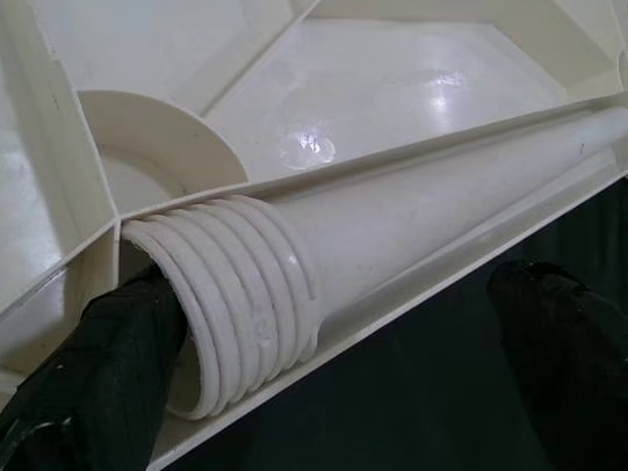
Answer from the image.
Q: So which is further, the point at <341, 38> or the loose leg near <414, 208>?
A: The point at <341, 38>
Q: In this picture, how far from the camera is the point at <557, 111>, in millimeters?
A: 205 mm
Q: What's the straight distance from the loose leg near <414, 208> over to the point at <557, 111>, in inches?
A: 4.5 in
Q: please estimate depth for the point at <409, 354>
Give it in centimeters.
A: 18.5 cm
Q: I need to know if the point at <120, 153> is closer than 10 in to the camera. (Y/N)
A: Y
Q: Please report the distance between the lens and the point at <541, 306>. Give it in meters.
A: 0.081 m
